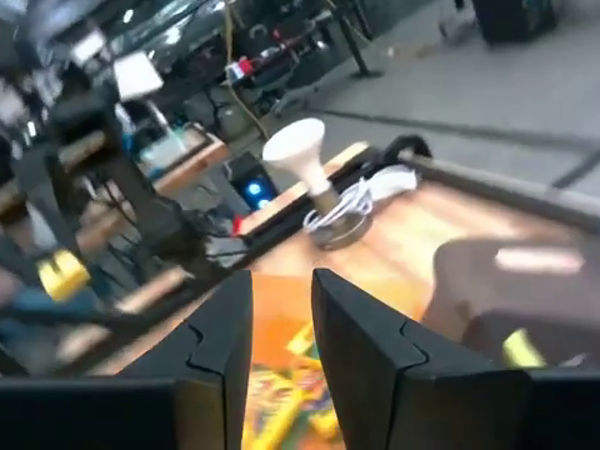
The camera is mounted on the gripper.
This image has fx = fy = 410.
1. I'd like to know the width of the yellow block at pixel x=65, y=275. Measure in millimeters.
It's about 24 mm across.
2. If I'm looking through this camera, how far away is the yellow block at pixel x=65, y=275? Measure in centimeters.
Estimated at 23.8 cm.
